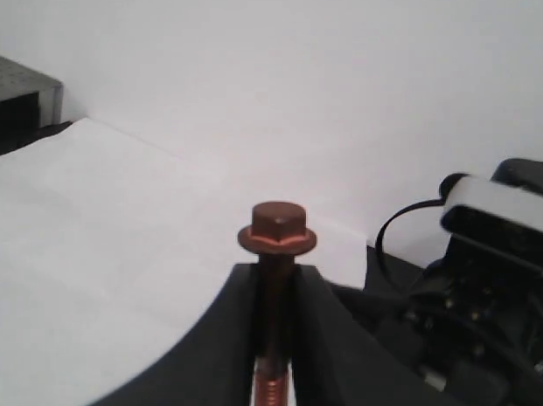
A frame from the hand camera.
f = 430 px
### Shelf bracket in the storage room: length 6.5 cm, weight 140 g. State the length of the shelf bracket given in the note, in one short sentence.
The shelf bracket is 6.5 cm long.

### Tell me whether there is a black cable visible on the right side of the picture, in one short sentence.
Yes, a black cable is visible on the right side.

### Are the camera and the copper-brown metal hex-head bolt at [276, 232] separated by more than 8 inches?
No

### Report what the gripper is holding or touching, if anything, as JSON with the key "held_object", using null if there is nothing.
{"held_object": "reddish-brown flanged hex bolt"}

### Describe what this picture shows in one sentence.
A reddish-brown flanged hex bolt stands upright between dark gripper fingers above a white surface, with black and white equipment and a cable at the right.

